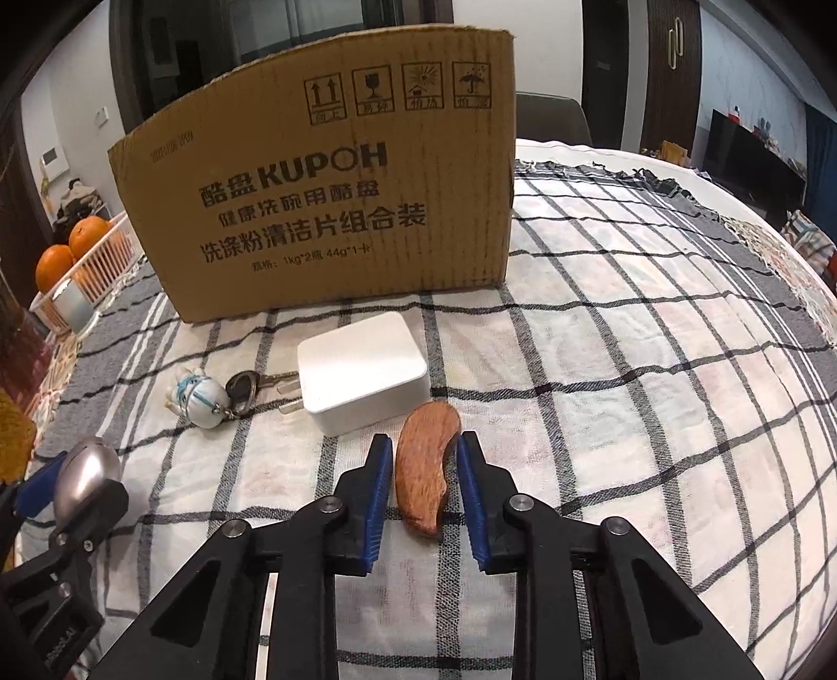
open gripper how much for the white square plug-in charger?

5.4 centimeters

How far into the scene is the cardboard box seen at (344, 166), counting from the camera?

12.9 centimeters

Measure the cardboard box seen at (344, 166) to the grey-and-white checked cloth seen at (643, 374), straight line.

18.6 centimeters

